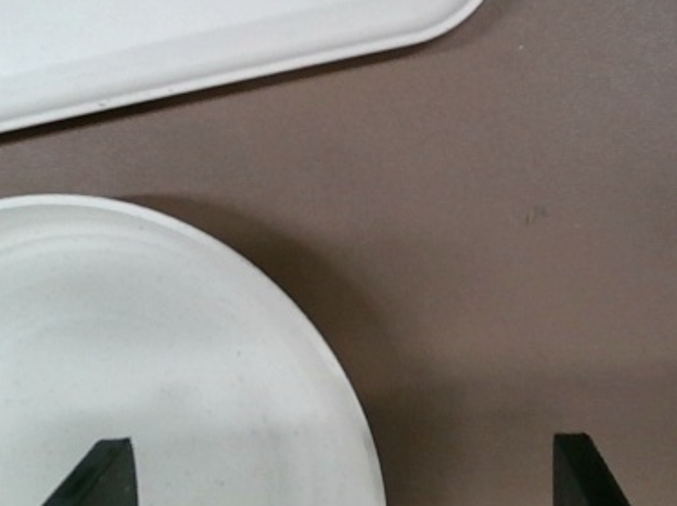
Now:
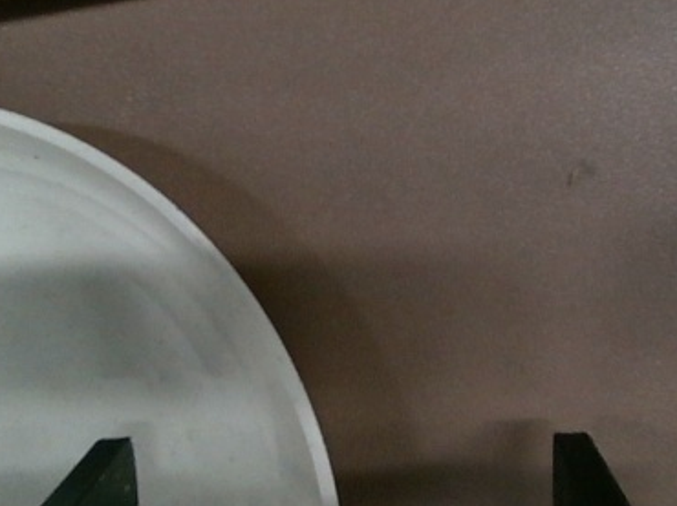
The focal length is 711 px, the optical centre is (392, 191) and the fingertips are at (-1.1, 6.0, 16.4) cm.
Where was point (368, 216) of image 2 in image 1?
[384, 252]
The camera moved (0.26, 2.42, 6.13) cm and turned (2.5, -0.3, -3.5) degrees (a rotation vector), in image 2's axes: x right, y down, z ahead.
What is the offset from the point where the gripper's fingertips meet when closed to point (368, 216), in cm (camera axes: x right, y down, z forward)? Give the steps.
In image 1: (384, 252)
Lens distortion: small
With the camera's turn undone = (384, 252) rotated by (-2.5, 0.3, 3.5) degrees = (383, 283)
Disparity in y = 283 - 216 = 67 px
Pixels from centre = 283 - 191 = 92 px
Depth = (focal length * move down - pixels from centre * move ahead) / disparity = (711 * 2.42 - 92 * 6.13) / 67 = (1720.62 - 563.96) / 67 = 1156.66 / 67 = 17.3 cm
Right of the camera = (x - centre x) * depth / focal length = (368 - 392) * 17.3 / 711 = -0.6 cm
Down from the camera = (y - centre y) * depth / focal length = (216 - 191) * 17.3 / 711 = 0.6 cm
Offset = (right, down, depth) - fingertips = (-0.6, 0.6, 17.3) - (-1.1, 6.0, 16.4) = (0.5, -5.4, 0.9) cm
Is that point where the fingertips would close? no
